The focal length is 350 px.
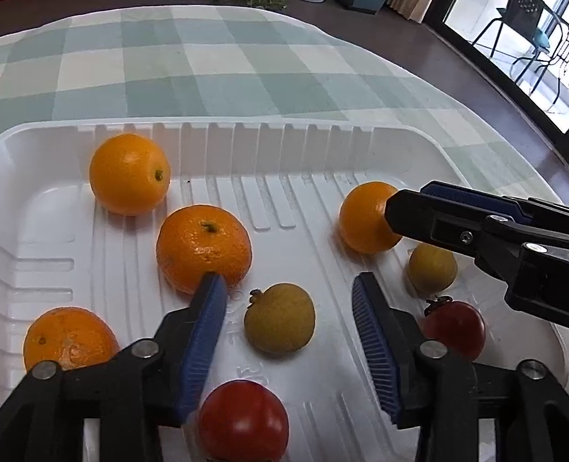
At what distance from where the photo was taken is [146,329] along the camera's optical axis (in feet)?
0.463

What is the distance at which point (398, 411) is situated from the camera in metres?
0.075

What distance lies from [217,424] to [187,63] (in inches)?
10.58

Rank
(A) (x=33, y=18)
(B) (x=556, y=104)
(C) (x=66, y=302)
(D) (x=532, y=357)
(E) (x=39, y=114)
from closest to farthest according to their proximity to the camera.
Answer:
(C) (x=66, y=302), (D) (x=532, y=357), (E) (x=39, y=114), (A) (x=33, y=18), (B) (x=556, y=104)

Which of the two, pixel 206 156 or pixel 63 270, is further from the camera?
pixel 206 156

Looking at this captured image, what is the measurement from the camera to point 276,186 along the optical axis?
0.684 feet

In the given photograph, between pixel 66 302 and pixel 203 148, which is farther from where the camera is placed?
pixel 203 148

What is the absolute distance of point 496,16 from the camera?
206.3cm

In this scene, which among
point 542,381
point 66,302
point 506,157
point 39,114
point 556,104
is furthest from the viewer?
point 556,104

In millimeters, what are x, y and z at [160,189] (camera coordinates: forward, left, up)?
(160, 59, 19)

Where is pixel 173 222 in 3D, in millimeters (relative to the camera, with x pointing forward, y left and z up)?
(142, 46, 3)

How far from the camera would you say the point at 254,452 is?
97mm

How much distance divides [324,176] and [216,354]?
0.132m

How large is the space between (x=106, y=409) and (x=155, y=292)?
0.096m

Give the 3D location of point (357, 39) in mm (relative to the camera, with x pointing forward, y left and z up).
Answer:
(1630, -390, 1002)

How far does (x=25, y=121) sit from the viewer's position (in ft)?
0.607

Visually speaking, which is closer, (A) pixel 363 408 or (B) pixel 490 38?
(A) pixel 363 408

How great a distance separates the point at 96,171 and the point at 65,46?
0.660 feet

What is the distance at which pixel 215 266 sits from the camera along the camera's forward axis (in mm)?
140

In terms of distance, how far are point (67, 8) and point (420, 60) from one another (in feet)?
6.259

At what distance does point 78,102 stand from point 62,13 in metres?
1.580

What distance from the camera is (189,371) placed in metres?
0.080

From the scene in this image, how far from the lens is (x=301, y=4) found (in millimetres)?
1759
